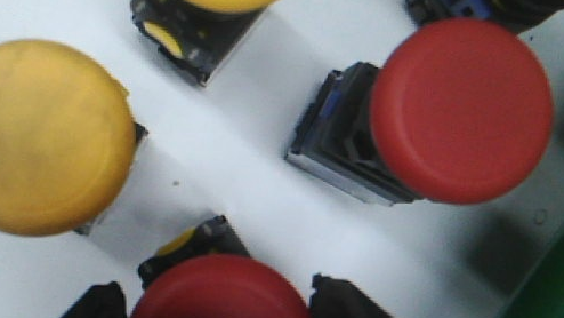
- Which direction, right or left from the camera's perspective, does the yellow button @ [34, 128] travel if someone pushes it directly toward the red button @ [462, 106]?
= right
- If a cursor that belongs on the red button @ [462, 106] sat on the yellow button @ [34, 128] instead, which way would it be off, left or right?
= left
